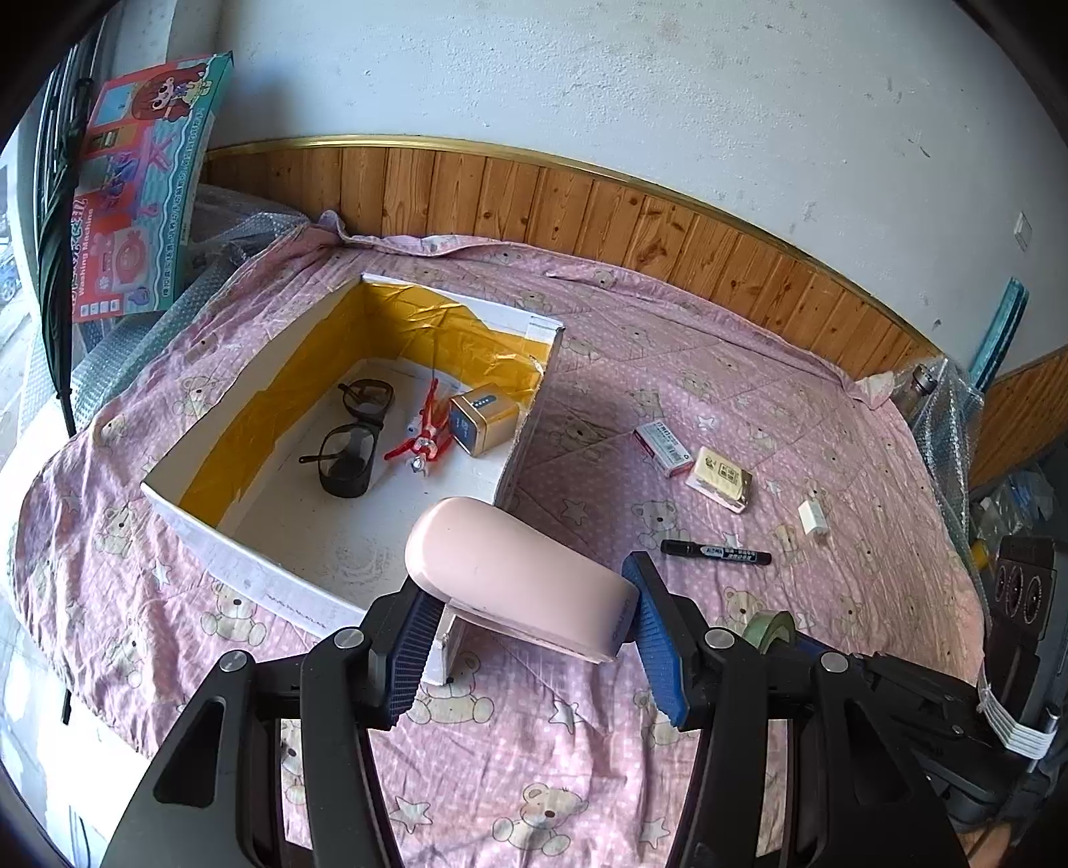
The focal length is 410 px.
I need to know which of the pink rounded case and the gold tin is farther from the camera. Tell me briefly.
The gold tin is farther.
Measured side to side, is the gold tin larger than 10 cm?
no
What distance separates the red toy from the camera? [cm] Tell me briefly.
Close to 37.9 cm.
